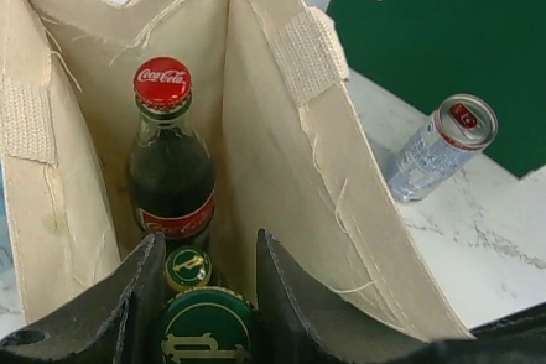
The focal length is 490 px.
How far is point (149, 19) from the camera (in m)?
0.235
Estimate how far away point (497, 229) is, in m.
0.514
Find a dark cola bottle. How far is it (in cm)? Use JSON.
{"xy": [169, 167], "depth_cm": 29.4}
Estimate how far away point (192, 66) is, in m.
0.285
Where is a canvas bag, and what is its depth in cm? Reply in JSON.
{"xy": [263, 56], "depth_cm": 24.5}
